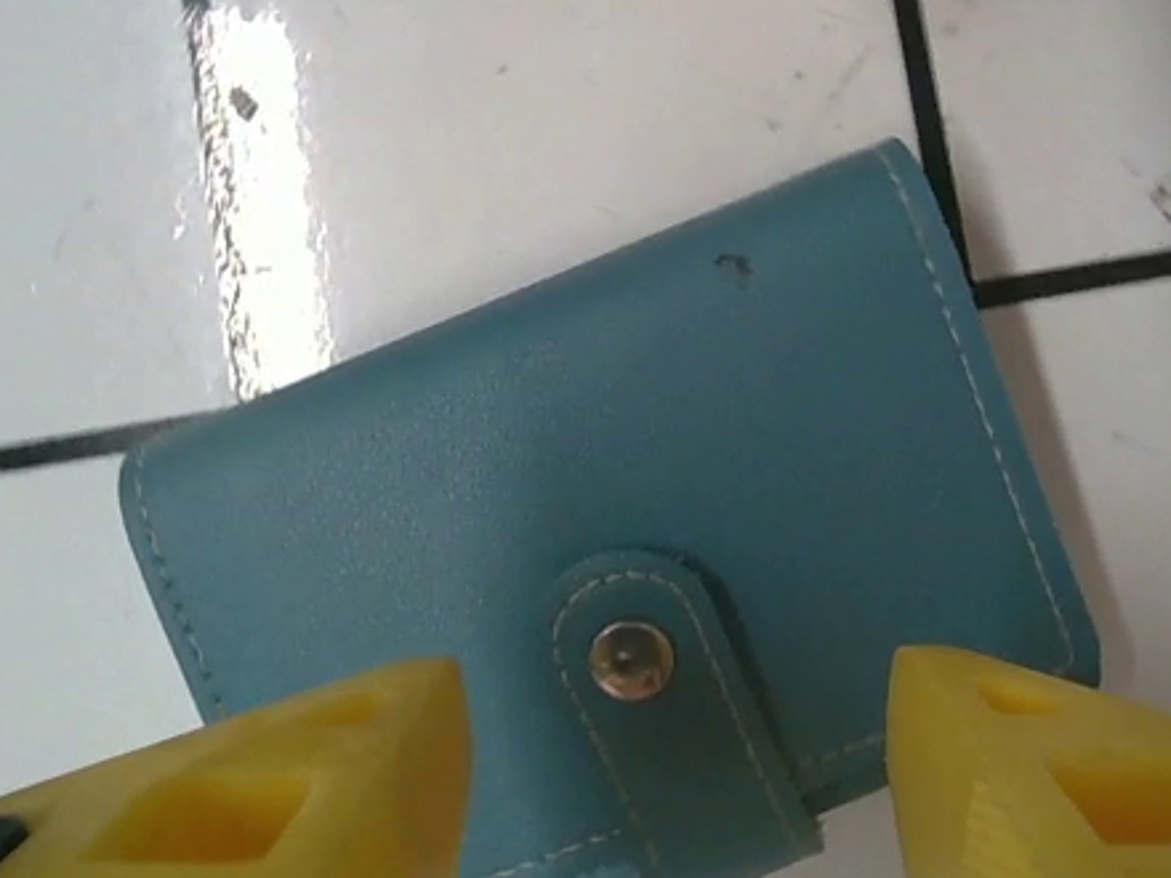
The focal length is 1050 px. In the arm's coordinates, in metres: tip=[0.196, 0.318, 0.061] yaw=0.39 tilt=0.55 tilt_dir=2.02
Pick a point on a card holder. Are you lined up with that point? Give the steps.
Card holder: pixel (600, 469)
Where the gripper would land: (682, 640)
Error right in the picture ≈ -0.009 m
Error up in the picture ≈ 0.019 m
Picture right, in the arm's axes = (cos(yaw), sin(yaw)) = (cos(0.39), sin(0.39)) = (0.925, 0.380)
Picture up, in the arm's axes = (-sin(yaw), cos(yaw)) = (-0.380, 0.925)
Move = error right * picture right + error up * picture up = -0.009 * (0.925, 0.380) + 0.019 * (-0.380, 0.925) = (-0.016, 0.014) m
Target = tip + move = (0.196, 0.318) + (-0.016, 0.014) = (0.180, 0.332) m
Distance to move = sqrt((-0.016)^2 + 0.014^2) = 0.021 m
Lined up (within 0.02 m)? 0.021 >= 0.02, so no
